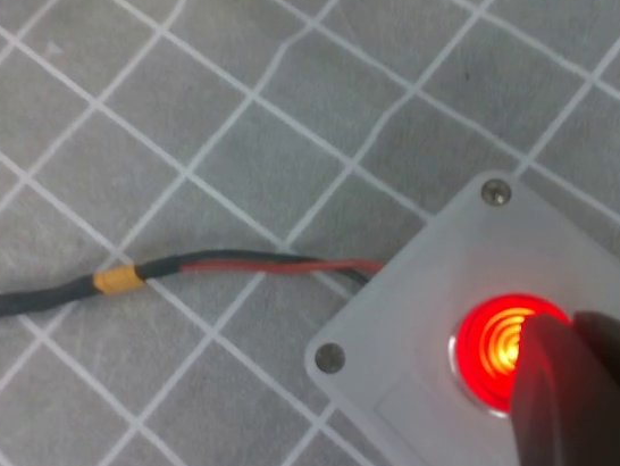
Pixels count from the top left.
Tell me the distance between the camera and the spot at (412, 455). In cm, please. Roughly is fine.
approx. 16 centimeters
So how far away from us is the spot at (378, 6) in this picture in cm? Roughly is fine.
approx. 27 centimeters
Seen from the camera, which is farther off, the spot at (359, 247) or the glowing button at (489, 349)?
the spot at (359, 247)
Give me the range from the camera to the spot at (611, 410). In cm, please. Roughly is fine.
approx. 8 centimeters
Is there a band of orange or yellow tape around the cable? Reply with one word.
Yes
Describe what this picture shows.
A dark gripper reaches over a lit red button on a light grey box, with a cable running from the box across a grey surface patterned with white grid lines.
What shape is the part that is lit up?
Round, like a disc
